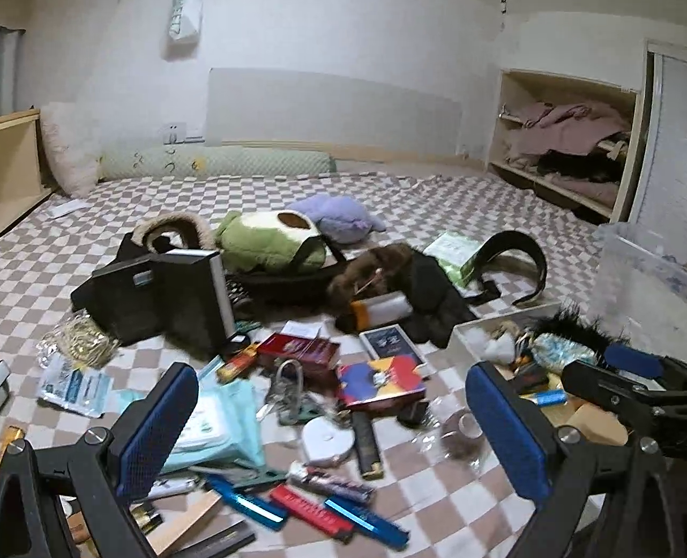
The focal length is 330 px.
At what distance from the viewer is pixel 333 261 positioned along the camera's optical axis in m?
0.610

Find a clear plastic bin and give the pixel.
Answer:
[654, 291]

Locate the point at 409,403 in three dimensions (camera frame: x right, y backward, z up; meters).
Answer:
(0.072, -0.335, -0.135)

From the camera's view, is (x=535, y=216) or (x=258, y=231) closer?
(x=258, y=231)

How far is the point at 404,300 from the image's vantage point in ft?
1.558

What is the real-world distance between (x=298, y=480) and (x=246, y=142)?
3.945ft

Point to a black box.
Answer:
(188, 296)

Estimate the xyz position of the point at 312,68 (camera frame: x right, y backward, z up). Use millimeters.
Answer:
(-112, -1090, 817)

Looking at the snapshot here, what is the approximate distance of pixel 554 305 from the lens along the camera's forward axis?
492mm

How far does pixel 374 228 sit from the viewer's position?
0.773 m

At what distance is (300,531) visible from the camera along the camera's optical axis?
0.212m

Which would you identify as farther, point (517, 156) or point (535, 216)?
point (517, 156)

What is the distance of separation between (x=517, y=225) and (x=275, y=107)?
973mm

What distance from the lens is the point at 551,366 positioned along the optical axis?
341 mm

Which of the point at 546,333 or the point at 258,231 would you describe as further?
the point at 258,231

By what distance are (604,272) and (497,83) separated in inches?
54.94

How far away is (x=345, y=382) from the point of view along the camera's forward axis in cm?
35.2

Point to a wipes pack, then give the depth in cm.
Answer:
[220,419], 27.3 cm

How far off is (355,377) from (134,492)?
0.312m

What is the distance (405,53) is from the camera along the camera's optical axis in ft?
3.809
